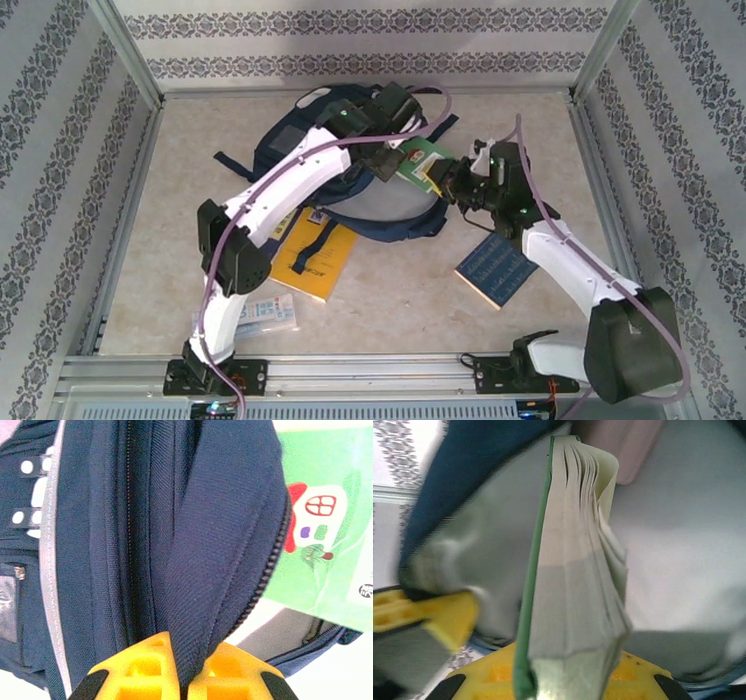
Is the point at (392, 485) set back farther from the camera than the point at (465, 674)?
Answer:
Yes
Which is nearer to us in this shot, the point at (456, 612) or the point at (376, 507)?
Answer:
The point at (456, 612)
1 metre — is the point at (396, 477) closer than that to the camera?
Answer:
Yes
